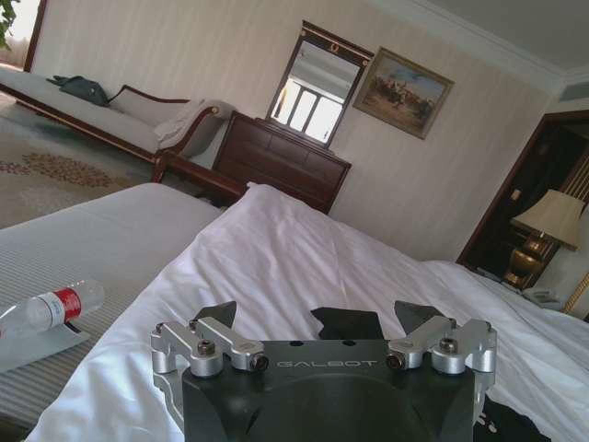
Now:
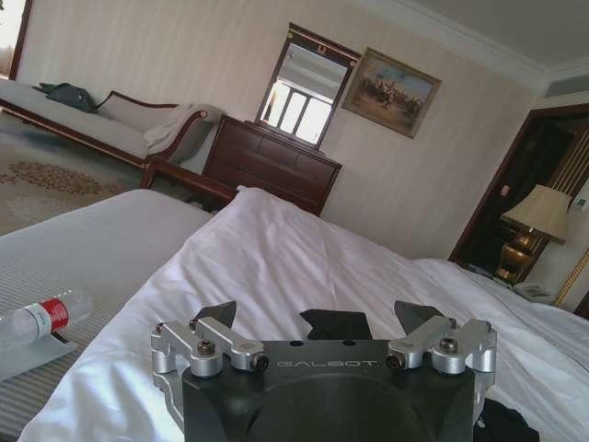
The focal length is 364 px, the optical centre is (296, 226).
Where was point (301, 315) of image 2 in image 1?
[312, 313]
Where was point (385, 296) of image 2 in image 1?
[394, 296]
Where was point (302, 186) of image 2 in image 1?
[311, 184]
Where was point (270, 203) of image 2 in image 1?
[280, 201]
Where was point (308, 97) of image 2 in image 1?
[318, 96]
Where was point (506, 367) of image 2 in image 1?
[516, 373]
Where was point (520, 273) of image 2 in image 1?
[529, 278]
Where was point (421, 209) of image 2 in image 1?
[430, 211]
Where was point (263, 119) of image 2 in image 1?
[274, 116]
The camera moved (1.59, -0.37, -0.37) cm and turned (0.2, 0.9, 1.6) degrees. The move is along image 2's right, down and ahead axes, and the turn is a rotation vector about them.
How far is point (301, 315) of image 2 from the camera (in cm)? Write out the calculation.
Match in image 1: (312, 313)
Lens distortion: small
Without the rotation = (312, 313) rotated by (-0.2, -0.9, -1.6) degrees = (309, 314)
Disparity in x = 309 - 301 = 8 px, too small to triangulate
Depth by eye ≈ 78.6 cm
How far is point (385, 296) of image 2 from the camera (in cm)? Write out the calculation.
Match in image 1: (394, 296)
Lens distortion: small
Without the rotation = (394, 296) rotated by (-0.2, -0.9, -1.6) degrees = (390, 294)
Disparity in x = 390 - 385 = 5 px, too small to triangulate
Depth by eye ≈ 112.8 cm
